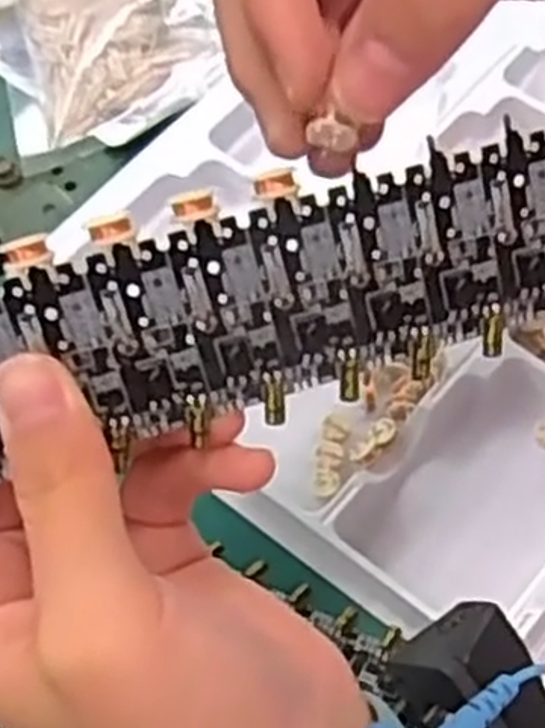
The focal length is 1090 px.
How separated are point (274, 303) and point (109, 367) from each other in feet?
0.11

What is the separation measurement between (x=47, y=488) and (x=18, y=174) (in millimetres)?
253

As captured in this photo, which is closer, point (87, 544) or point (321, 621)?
point (87, 544)

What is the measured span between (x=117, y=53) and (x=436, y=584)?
24.7cm

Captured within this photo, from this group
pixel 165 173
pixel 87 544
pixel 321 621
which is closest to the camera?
pixel 87 544

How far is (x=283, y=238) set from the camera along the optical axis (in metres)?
0.21

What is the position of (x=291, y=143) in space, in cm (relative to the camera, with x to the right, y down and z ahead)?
(0.4, -4.1, 21.3)

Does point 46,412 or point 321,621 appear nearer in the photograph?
point 46,412

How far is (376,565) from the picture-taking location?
32.2 cm

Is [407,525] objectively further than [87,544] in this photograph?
Yes

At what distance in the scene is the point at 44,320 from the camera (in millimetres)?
210

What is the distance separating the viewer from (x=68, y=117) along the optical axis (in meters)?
0.44

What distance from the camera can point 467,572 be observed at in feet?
1.07

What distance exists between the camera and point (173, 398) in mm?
217

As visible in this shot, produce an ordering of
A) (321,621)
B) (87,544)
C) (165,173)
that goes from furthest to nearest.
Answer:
(165,173) → (321,621) → (87,544)

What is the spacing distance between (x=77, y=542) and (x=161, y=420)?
36 mm

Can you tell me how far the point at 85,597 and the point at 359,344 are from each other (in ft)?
0.24

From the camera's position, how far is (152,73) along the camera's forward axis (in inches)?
17.24

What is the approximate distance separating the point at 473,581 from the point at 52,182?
22.1cm

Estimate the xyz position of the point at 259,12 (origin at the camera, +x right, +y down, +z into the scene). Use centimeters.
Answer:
(-0.2, -6.1, 20.2)

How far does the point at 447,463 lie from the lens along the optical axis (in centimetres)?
34.4

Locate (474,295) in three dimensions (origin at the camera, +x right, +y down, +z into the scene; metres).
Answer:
(0.041, -0.014, 0.222)

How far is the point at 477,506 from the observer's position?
0.34m
